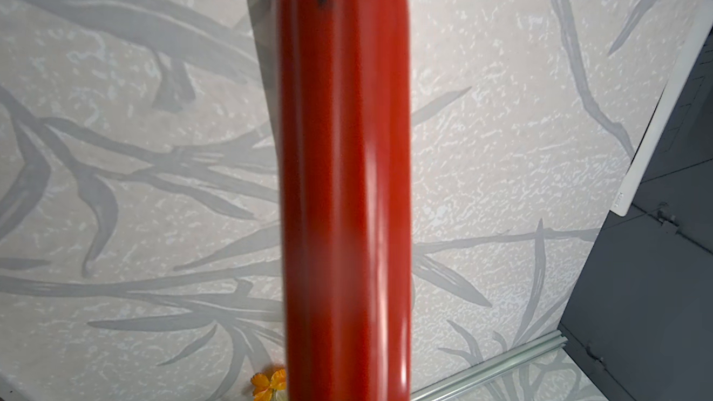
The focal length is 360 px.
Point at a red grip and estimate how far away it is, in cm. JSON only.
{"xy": [344, 179], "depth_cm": 6.0}
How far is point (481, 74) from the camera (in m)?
0.437
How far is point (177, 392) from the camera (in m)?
0.552
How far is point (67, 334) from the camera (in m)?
0.426
